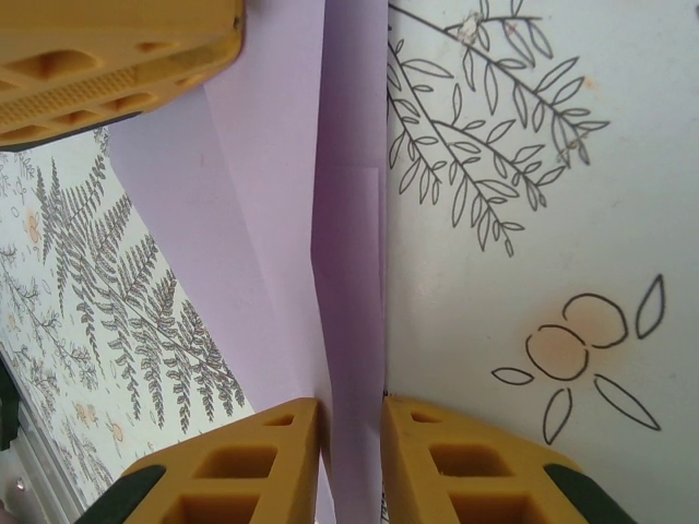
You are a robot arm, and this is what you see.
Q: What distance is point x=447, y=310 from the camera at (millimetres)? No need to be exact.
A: 80 mm
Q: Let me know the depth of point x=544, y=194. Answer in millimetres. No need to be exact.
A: 66 mm
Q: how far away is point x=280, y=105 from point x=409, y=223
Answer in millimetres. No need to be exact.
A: 36 mm
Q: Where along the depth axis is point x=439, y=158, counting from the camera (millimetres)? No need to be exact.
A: 75 mm
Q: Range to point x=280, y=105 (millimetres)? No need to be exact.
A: 89 mm
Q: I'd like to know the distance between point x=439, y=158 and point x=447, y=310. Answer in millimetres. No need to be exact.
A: 28 mm
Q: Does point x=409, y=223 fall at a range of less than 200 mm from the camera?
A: Yep
